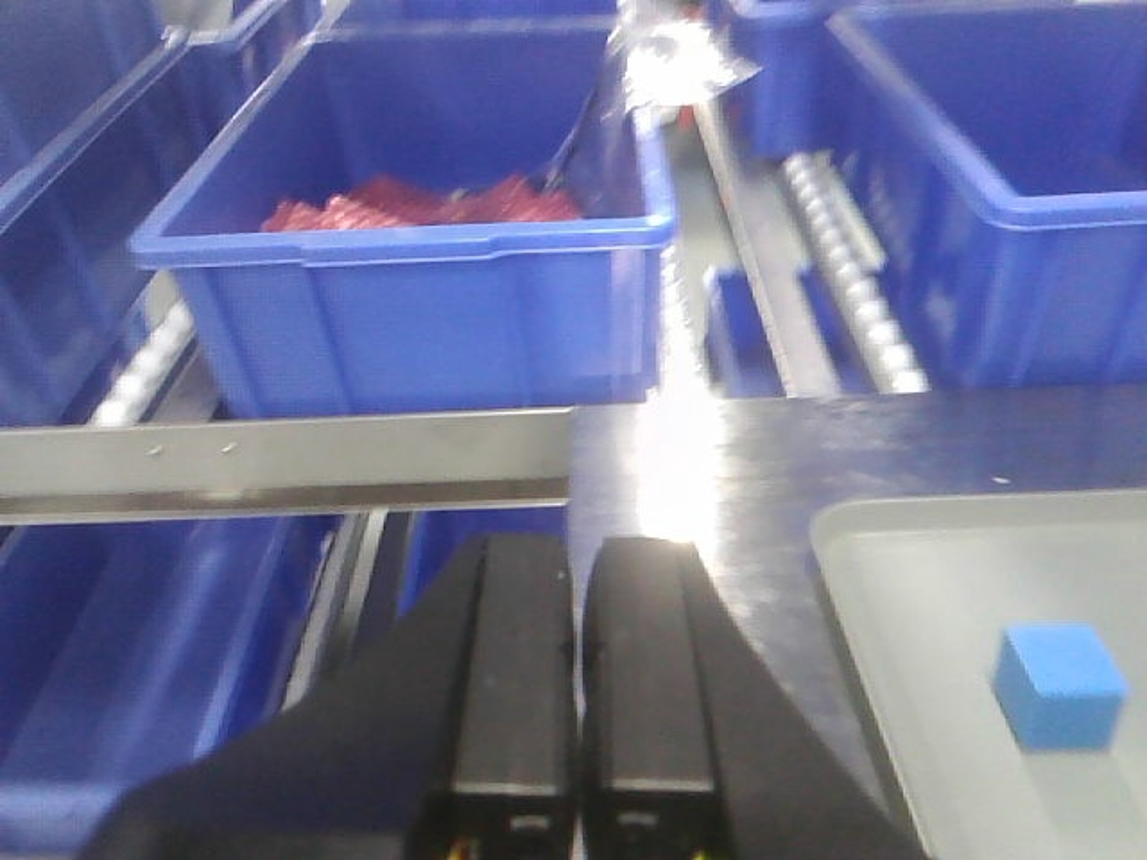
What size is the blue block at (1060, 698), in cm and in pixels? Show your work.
Real span ≈ 4.9 cm
Edges: (1060, 624), (1060, 748)
Apparent span = 748 − 624 = 124 px
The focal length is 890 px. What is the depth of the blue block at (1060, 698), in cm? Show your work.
Depth = focal length × real span ÷ apparent span = 890 × 4.9 ÷ 124 = 35.2 cm
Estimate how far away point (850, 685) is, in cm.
40.8
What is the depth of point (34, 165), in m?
0.712
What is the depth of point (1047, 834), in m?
0.339
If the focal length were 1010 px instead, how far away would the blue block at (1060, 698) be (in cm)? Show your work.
Depth = focal length × real span ÷ apparent span = 1010 × 4.9 ÷ 124 = 39.9 cm
